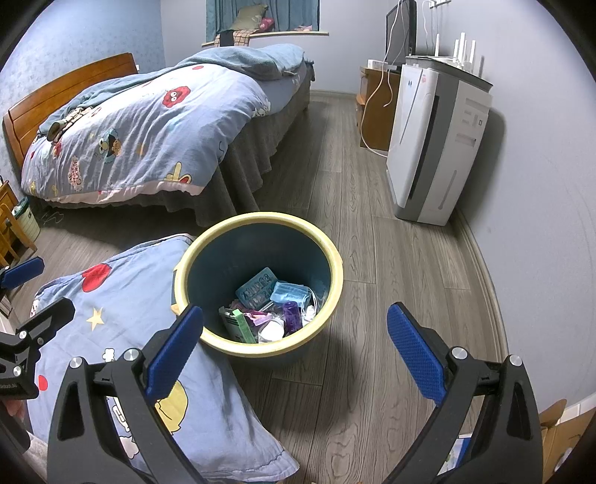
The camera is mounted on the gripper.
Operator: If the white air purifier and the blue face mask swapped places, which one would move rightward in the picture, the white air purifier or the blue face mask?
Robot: the blue face mask
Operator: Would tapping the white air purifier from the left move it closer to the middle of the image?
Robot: no
